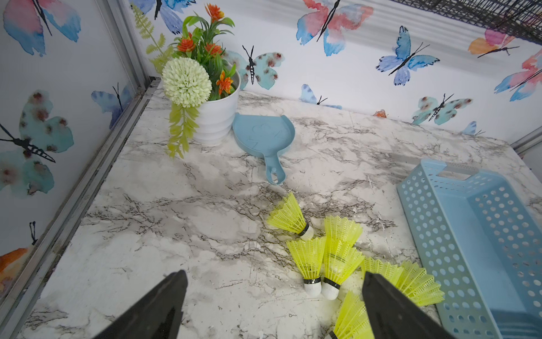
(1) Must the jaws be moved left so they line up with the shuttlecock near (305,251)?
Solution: No
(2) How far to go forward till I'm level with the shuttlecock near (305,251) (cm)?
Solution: 14.3
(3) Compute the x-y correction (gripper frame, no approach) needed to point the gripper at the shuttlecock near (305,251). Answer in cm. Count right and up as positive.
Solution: (4.9, -14.0)
